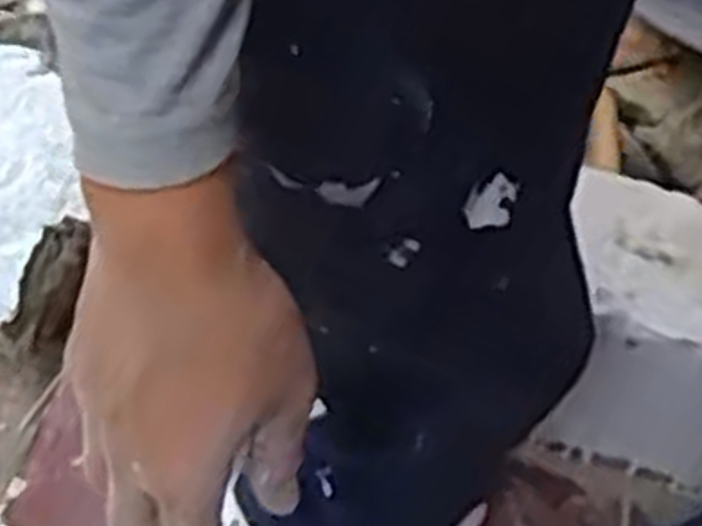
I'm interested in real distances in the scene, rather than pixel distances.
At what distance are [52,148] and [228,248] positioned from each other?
499 millimetres

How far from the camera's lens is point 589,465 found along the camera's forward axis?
0.93 m

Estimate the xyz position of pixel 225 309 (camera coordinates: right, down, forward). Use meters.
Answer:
(-0.039, 0.014, 0.394)

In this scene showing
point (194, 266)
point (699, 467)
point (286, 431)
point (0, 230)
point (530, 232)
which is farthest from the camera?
point (699, 467)

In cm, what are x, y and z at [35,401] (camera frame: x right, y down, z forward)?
(-23.0, 10.2, 91.8)

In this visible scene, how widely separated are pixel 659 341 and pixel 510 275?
23.4cm

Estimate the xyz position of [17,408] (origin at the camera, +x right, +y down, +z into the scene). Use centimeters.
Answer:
(-24.3, 10.7, 91.3)

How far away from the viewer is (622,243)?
84.1 cm

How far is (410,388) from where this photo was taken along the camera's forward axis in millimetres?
628

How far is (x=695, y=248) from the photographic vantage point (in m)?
0.84

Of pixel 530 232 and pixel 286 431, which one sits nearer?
pixel 286 431

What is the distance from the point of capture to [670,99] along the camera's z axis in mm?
1217

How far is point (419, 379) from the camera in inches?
24.52

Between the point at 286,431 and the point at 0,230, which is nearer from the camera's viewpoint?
the point at 286,431

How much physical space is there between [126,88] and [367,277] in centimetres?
21.5

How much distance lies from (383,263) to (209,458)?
0.523ft

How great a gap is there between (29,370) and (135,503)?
515mm

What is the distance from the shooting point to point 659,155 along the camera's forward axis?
1220 millimetres

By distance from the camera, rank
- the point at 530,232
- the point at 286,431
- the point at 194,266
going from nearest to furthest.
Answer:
the point at 194,266, the point at 286,431, the point at 530,232

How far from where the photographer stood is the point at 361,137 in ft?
1.64

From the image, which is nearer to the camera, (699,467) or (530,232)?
(530,232)

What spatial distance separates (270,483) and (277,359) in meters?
0.06

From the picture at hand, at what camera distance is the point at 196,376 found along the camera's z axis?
1.316 feet
